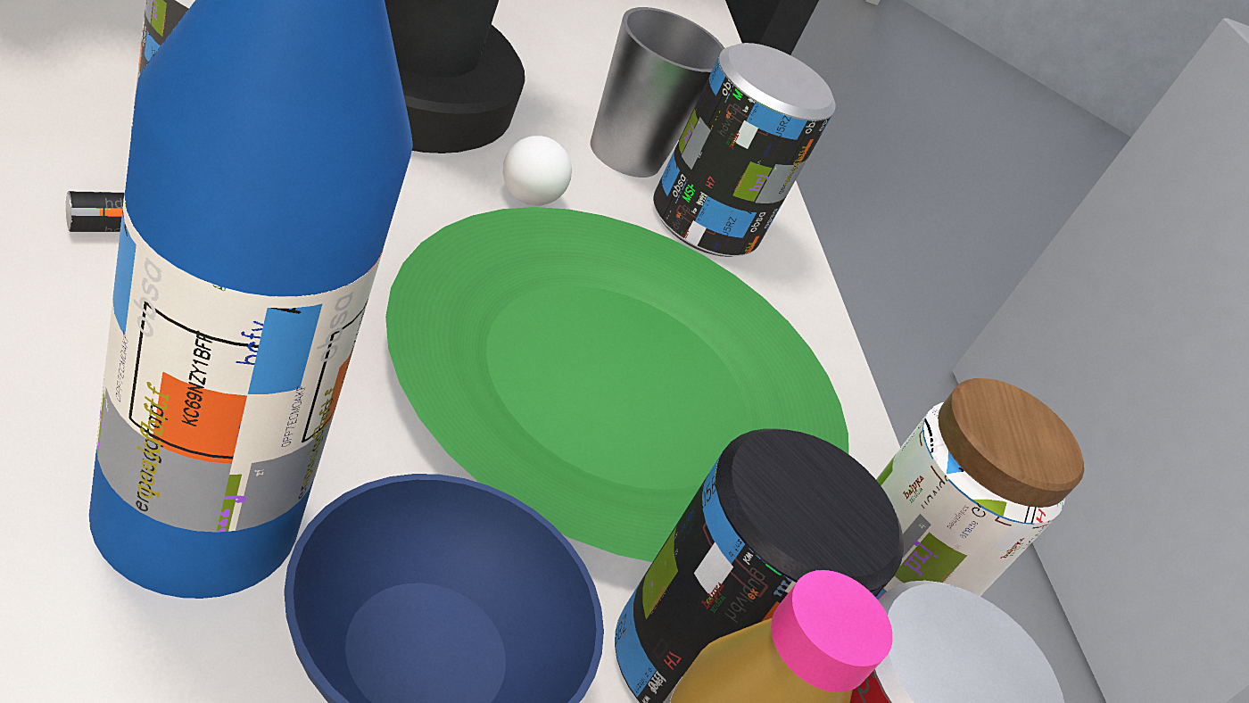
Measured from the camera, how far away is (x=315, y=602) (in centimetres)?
41.2

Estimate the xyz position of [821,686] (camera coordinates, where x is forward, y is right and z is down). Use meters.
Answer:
(0.304, 0.052, 0.089)

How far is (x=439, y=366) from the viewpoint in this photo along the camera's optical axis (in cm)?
53.1

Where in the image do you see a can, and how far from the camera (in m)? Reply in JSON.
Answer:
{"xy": [742, 149], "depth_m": 0.654}

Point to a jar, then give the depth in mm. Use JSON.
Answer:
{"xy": [979, 483], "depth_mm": 478}

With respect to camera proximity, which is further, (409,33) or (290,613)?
(409,33)

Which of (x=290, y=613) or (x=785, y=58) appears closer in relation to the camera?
(x=290, y=613)

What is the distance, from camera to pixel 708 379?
61.0cm

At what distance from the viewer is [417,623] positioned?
438 millimetres

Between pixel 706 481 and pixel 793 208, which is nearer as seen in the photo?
pixel 706 481

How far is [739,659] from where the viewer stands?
12.68 inches

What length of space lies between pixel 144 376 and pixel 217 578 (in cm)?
9.6

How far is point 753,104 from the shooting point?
0.638 meters

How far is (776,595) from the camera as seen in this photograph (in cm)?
38.9

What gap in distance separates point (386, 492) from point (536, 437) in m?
0.107

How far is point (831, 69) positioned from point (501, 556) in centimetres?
297.3

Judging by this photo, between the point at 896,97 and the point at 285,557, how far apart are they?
3.057 m

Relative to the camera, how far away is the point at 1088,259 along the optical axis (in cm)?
201.2

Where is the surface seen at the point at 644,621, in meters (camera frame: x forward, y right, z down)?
(0.440, 0.008, 0.103)
